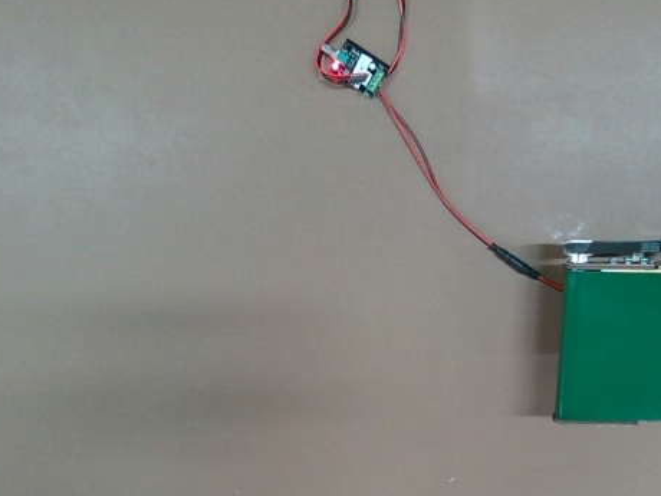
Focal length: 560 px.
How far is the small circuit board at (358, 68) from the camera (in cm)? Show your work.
Real size ≈ 5.0 cm
Endpoints: (337, 54), (381, 83)
Size in pixels = √((381 - 337)² + (83 - 54)²) = 53 px
Distance from the camera = focal length · real size / size in pixels = 560 · 5.0 / 53 = 52.8 cm
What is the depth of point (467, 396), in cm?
61.8
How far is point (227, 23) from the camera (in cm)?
53.4
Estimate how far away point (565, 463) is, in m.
0.636
